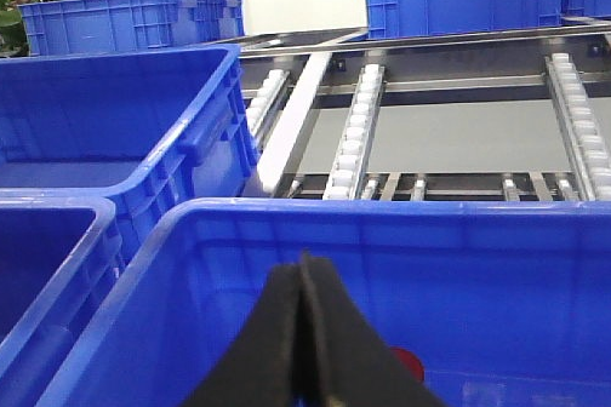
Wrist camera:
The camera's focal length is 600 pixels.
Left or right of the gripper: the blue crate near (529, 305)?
Looks like right.
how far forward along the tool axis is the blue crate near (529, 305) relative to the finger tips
It's 0.259m.
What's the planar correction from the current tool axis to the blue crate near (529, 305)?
It's 0.163m to the right and 0.184m down in the gripper's frame.
